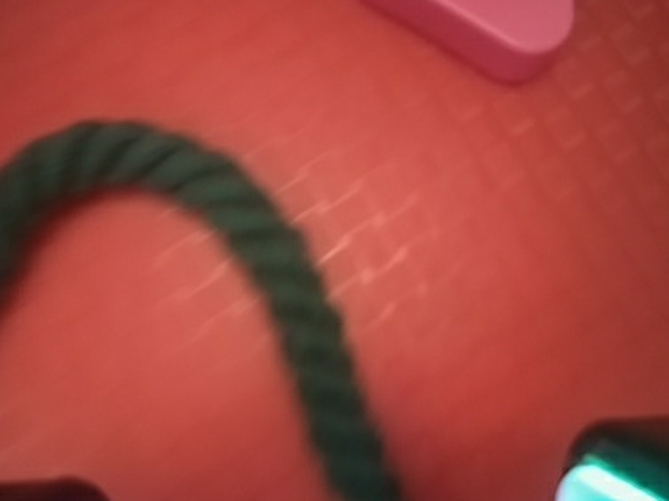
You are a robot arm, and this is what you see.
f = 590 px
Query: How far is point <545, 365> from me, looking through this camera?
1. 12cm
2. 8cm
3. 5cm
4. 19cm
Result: 1
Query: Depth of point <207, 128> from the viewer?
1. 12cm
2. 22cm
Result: 1
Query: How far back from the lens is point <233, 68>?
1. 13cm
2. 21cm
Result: 1
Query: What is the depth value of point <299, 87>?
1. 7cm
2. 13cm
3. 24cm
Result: 2
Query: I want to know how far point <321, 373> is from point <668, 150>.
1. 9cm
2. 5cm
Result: 1
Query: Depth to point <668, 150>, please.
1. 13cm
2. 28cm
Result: 1
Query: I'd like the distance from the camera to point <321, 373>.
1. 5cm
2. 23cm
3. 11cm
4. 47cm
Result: 3
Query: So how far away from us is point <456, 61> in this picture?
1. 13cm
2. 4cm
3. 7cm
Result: 1
